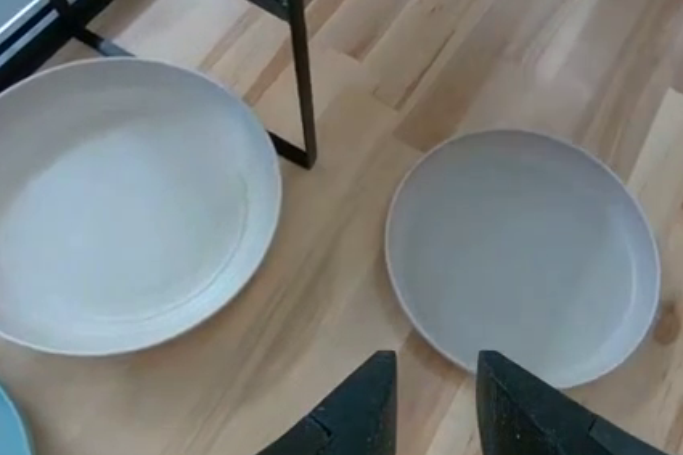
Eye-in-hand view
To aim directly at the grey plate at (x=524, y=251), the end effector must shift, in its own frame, down.
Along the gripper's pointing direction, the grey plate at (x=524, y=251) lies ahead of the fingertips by 25.5 centimetres.
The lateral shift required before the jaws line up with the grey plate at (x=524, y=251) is 8.0 centimetres right.
